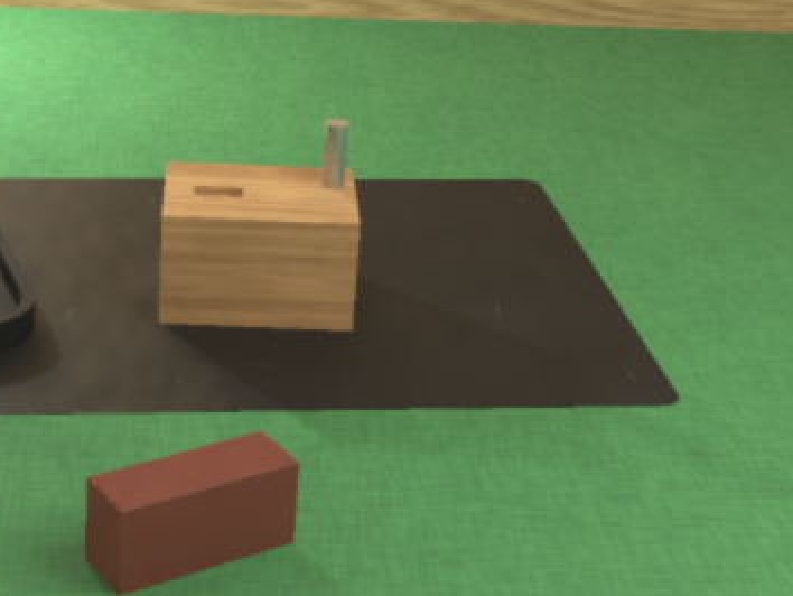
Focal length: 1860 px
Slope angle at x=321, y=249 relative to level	90°
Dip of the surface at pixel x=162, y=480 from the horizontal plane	0°
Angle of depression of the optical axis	25°
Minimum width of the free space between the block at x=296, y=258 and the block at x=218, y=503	17.6cm
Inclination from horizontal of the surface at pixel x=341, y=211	1°
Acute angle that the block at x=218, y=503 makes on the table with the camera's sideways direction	36°
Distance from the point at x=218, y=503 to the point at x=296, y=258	22.5cm
